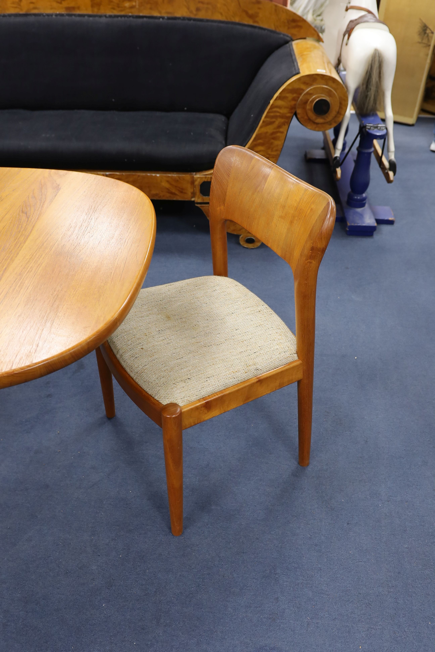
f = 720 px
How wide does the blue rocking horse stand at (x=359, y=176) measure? 0.36 metres
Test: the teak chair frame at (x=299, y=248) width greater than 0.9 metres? no
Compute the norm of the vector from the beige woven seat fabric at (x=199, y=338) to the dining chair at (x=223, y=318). 0.09 metres
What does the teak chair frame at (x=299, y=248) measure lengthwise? 0.86 metres
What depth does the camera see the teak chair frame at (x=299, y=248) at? 1.57 metres
